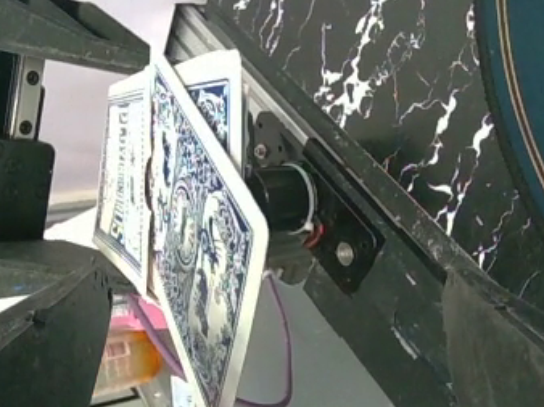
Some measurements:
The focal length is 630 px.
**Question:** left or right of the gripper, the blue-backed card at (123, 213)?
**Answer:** Left.

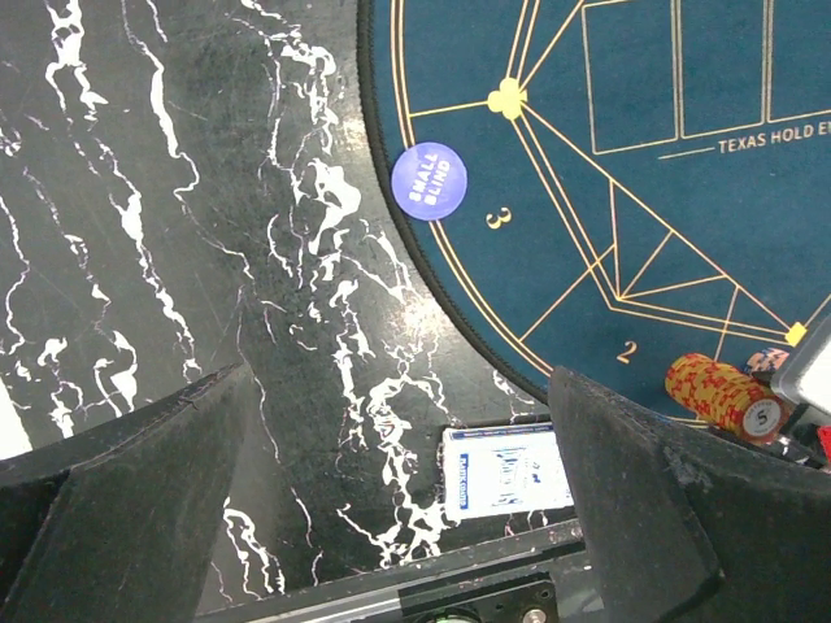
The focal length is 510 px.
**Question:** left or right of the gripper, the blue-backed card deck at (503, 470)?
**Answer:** Right.

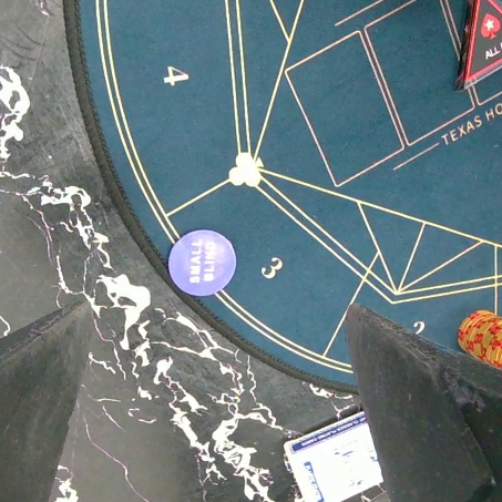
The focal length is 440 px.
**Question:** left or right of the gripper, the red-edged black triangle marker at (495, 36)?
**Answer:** Right.

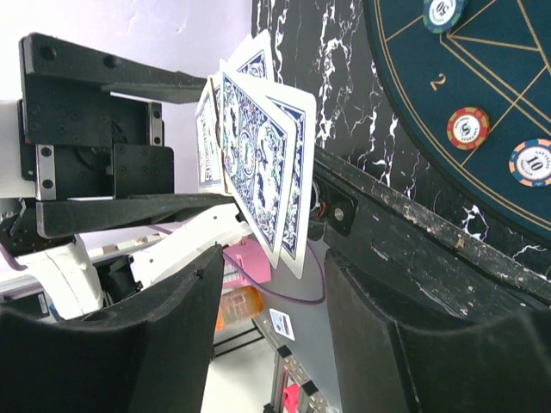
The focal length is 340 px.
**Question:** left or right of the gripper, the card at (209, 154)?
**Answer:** Left.

